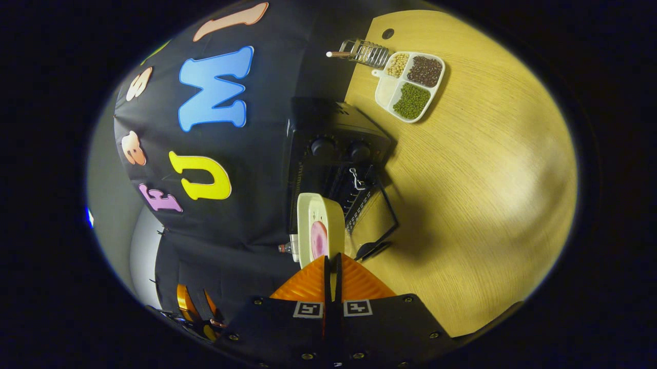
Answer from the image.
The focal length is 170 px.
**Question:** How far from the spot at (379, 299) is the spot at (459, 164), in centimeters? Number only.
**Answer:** 20.0

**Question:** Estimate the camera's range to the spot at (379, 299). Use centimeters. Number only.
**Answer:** 6.2

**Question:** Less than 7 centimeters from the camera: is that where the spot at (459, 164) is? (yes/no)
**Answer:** no

